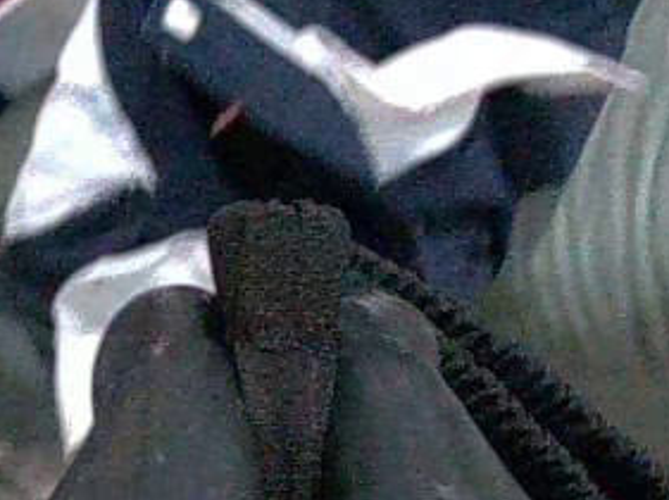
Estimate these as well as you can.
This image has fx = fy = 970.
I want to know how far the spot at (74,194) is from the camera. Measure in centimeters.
48.1 cm
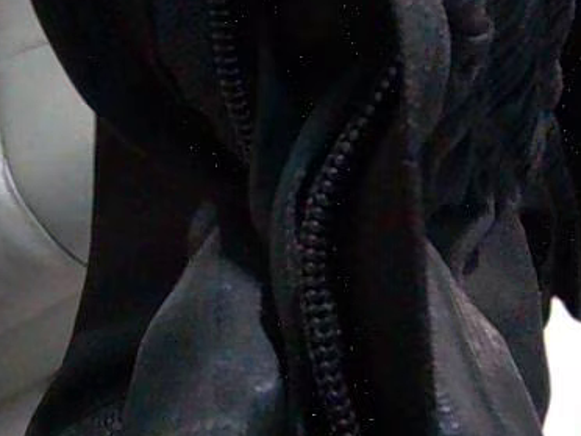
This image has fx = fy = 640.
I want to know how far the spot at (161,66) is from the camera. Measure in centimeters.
7.9 cm
